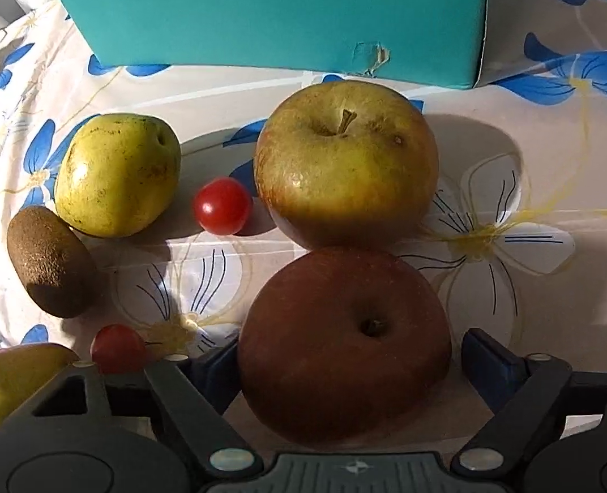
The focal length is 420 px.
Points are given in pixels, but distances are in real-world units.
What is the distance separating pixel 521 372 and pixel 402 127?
91mm

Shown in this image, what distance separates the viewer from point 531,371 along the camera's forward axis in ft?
0.276

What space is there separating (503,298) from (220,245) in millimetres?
129

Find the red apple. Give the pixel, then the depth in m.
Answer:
(345, 342), 0.103 m

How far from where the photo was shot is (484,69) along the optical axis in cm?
21.1

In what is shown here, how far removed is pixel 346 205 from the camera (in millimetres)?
136

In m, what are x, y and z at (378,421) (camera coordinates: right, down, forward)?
(0.018, 0.045, 0.100)

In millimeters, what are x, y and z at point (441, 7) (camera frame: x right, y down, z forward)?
(61, -112, 166)

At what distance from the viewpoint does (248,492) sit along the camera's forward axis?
0.051 metres

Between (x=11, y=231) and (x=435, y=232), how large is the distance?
21.3 centimetres

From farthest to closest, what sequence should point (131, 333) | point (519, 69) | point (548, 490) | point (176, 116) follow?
point (176, 116), point (519, 69), point (131, 333), point (548, 490)

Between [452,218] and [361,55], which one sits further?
[361,55]

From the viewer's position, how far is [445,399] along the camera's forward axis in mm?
148

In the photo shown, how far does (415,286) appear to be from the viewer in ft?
0.380

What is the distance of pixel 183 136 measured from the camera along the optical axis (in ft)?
0.773

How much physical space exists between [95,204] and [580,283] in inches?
8.47

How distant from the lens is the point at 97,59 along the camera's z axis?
30.3 centimetres

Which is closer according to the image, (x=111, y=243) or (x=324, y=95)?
(x=324, y=95)
